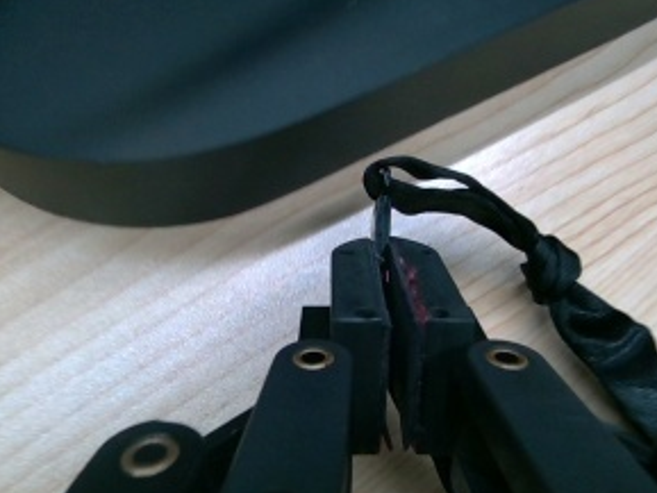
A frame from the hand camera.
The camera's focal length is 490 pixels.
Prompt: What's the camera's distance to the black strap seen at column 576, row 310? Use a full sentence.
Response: Seen from the camera, the black strap seen at column 576, row 310 lies at a depth of 9.9 centimeters.

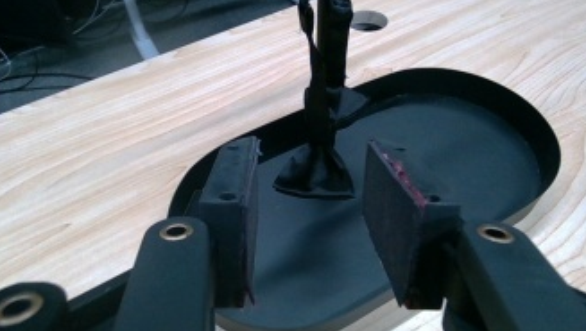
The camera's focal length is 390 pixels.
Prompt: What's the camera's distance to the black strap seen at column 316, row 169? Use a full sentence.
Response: Seen from the camera, the black strap seen at column 316, row 169 lies at a depth of 23.8 centimeters.

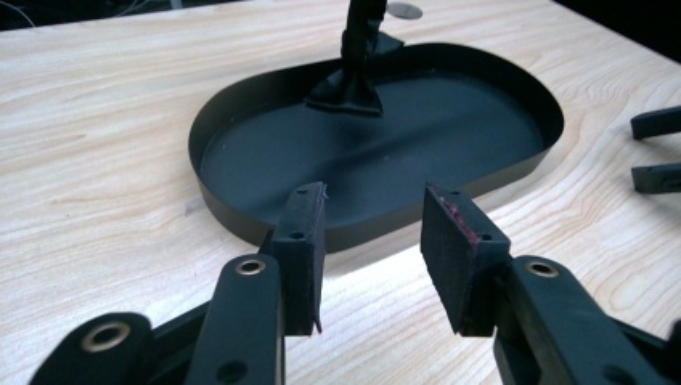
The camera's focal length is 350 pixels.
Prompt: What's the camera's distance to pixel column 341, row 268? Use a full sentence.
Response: Seen from the camera, pixel column 341, row 268 lies at a depth of 20.6 centimeters.

